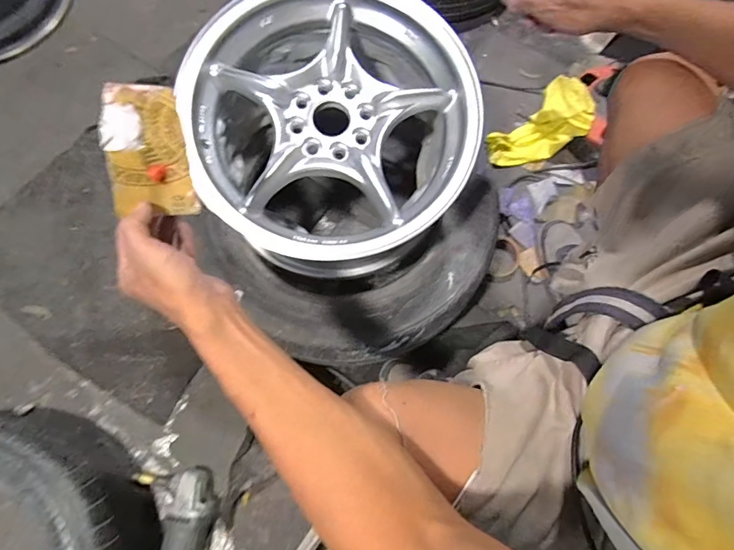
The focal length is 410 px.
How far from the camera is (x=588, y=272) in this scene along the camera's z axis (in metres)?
0.53

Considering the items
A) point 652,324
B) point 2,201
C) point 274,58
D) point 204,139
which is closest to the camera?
point 652,324

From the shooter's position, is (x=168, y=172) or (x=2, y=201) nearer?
(x=168, y=172)

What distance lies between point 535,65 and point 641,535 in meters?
1.02

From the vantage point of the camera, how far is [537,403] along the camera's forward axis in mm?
426

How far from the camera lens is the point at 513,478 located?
36.2 centimetres

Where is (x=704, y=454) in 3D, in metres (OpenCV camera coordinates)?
(0.179, 0.096, 0.220)

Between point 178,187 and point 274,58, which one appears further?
point 274,58

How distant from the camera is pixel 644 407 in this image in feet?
0.89

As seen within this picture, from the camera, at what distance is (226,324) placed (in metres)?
0.33

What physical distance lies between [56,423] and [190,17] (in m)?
0.94

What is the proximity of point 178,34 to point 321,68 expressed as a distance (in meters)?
0.67

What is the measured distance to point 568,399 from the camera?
0.43m

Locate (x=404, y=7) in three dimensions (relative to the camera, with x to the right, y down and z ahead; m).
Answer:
(0.053, -0.377, 0.584)

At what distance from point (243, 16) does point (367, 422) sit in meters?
0.55

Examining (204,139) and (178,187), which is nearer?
(178,187)

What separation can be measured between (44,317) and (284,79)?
0.67 m

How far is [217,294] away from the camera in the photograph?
0.35 m

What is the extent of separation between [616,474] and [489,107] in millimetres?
861

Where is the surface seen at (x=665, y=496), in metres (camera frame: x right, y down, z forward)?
(0.166, 0.124, 0.232)

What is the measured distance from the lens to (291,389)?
12.63 inches

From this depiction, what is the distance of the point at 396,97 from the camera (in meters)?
0.57

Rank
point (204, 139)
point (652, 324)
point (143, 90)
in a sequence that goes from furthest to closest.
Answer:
point (204, 139), point (652, 324), point (143, 90)
